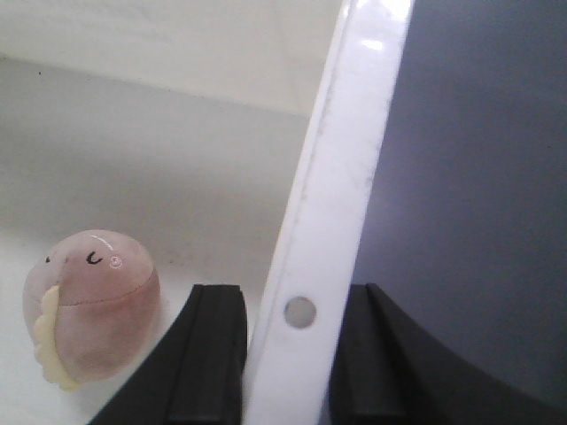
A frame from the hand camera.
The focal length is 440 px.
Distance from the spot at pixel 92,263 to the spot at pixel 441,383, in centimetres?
22.4 cm.
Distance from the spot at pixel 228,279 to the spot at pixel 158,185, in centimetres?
9.1 cm.
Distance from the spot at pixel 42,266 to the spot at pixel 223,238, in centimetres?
11.8 cm.
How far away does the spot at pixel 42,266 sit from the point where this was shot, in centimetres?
24.9 cm.
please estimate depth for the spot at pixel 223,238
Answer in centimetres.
32.4 cm.
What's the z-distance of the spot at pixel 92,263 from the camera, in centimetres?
24.9 cm.
